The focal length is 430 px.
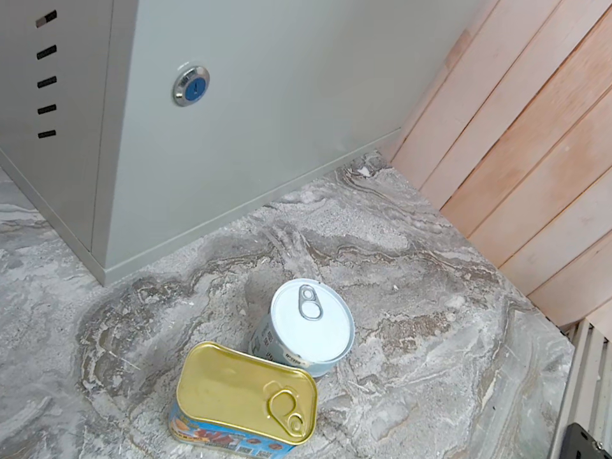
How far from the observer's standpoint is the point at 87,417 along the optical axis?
29.9 cm

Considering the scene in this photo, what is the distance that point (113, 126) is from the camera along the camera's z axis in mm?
269

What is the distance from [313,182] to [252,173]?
0.509ft

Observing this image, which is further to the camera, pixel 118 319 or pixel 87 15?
pixel 118 319

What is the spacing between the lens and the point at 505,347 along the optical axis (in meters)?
0.521

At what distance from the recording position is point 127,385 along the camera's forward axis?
32.3cm

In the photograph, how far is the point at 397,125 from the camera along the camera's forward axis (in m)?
0.703

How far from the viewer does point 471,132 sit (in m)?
0.673

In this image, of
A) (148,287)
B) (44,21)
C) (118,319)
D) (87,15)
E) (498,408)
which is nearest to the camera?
(87,15)

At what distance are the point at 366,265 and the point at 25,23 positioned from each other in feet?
1.205

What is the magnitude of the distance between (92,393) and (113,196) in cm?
13.2

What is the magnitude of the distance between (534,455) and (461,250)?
272 millimetres

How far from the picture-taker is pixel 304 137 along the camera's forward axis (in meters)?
0.464

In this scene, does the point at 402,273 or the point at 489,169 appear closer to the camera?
the point at 402,273

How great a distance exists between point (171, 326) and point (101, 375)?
0.063 metres

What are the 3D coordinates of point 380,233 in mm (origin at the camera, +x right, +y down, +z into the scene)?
(99, 7, 560)

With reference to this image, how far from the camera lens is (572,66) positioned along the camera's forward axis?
56.6cm

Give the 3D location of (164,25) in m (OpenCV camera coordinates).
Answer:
(-0.071, -0.096, 0.237)

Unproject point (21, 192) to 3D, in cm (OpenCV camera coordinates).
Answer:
(-23.9, -2.7, 39.0)

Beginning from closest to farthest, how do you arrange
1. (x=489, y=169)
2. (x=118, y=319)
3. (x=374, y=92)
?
(x=118, y=319) < (x=374, y=92) < (x=489, y=169)

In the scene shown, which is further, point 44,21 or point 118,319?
point 118,319

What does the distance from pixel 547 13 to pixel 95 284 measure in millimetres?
616

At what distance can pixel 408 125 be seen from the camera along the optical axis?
2.407ft
